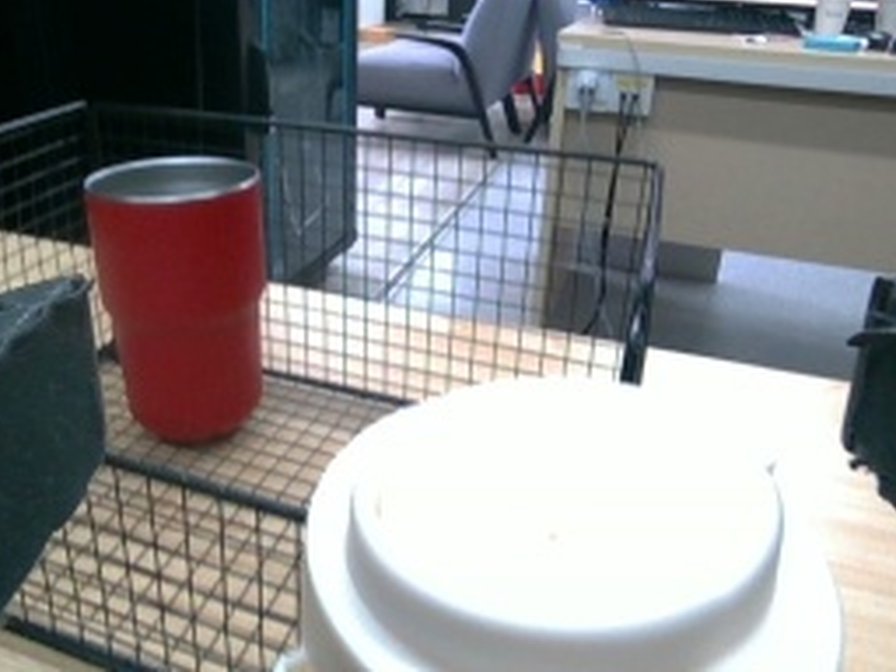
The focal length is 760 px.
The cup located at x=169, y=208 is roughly 75 millimeters across.
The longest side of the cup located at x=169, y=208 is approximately 149 millimeters.
